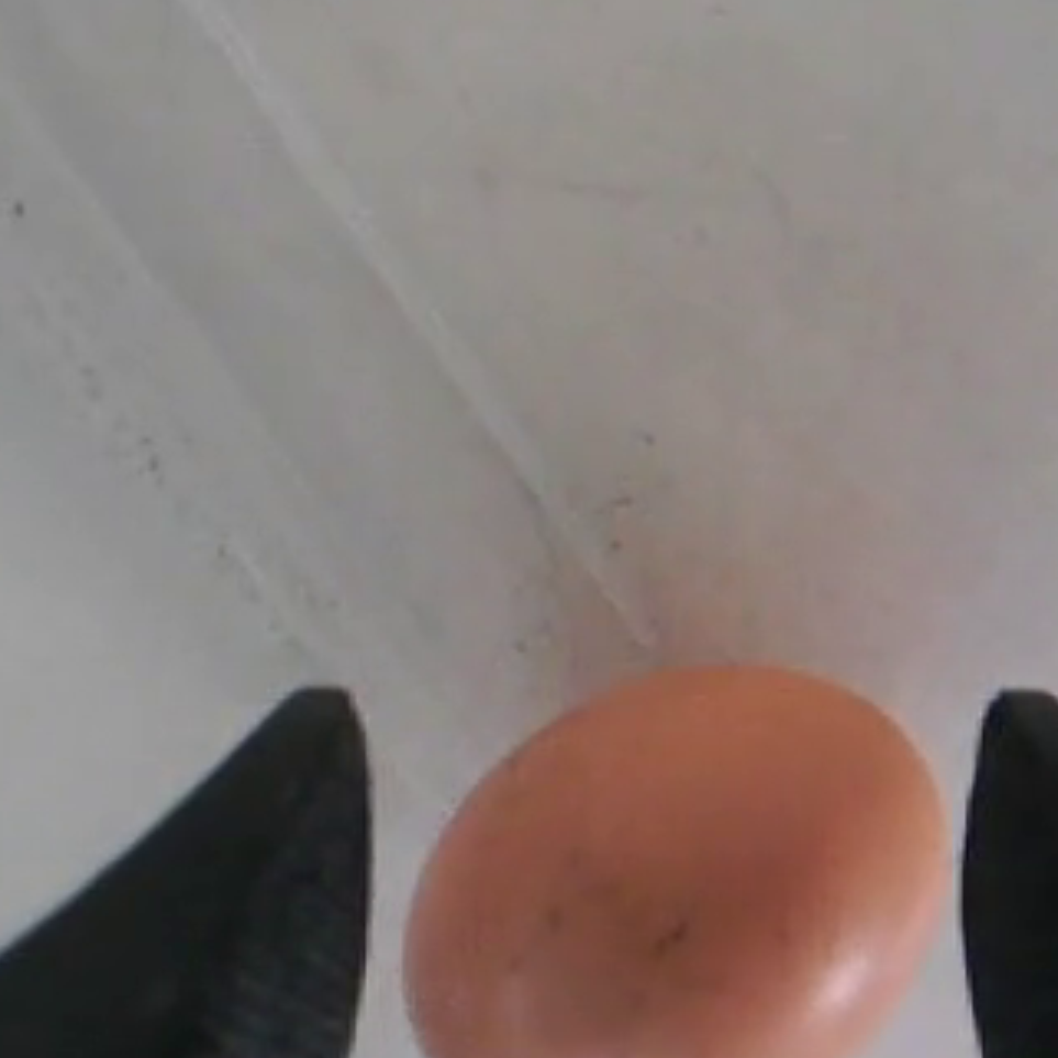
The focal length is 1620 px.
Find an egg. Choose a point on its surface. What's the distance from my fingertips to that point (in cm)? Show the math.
Where the fingertips would meet: at (676, 807), depth ≈ 12.0 cm
Egg: at (680, 904), depth ≈ 14.0 cm
Ahead = object depth - fingertip depth = 14.0 - 12.0 = 2.0 cm
Right of the fingertips ≈ 0.0 cm
Down from the fingertips ≈ 1.4 cm
Total distance = sqrt(ahead^2 + right^2 + down^2) = sqrt(2.0^2 + 0.0^2 + 1.4^2) = 2.4 cm
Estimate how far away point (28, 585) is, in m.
0.186
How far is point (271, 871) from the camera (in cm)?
9.3
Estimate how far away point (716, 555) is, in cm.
17.1
